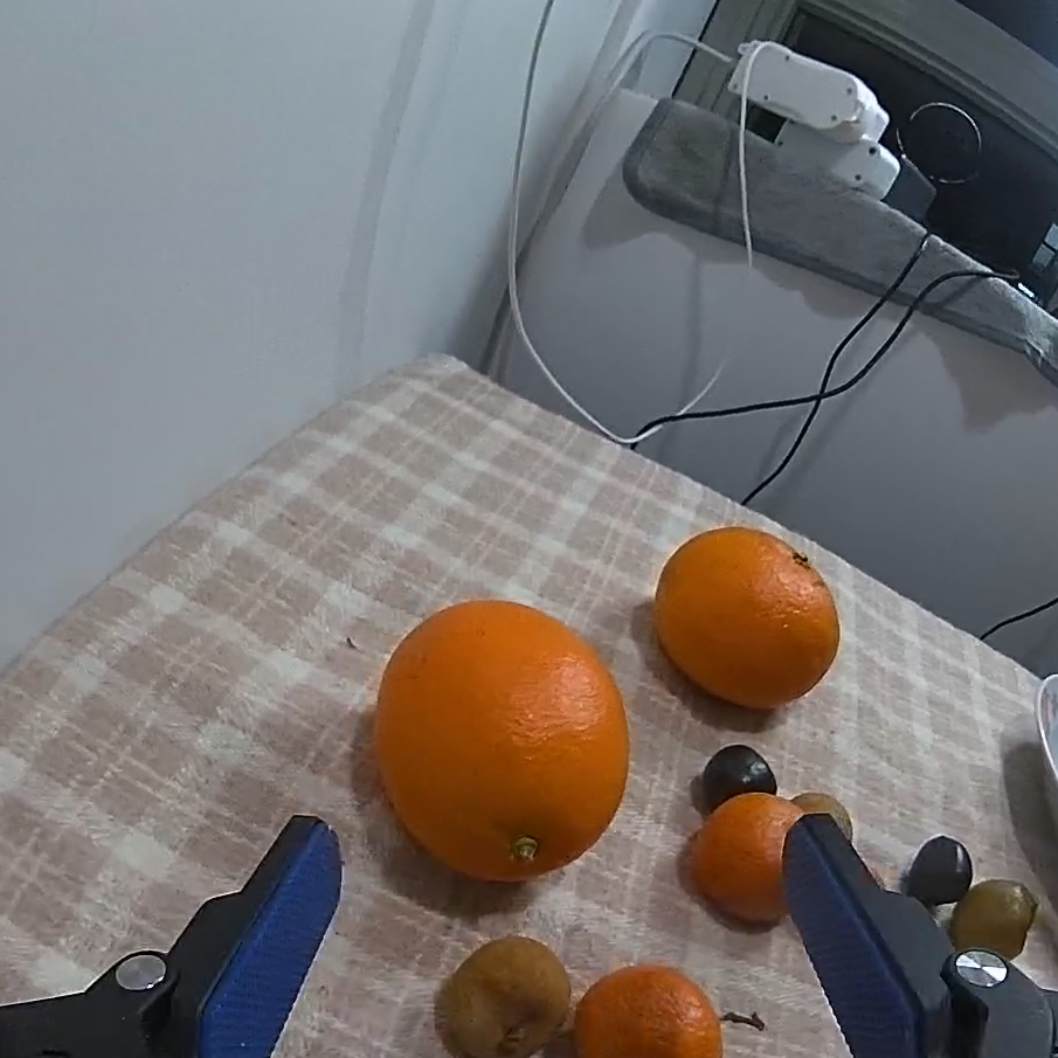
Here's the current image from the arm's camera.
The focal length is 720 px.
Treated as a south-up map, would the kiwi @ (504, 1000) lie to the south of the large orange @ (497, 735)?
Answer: no
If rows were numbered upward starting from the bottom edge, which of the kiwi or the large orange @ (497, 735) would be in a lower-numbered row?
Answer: the kiwi
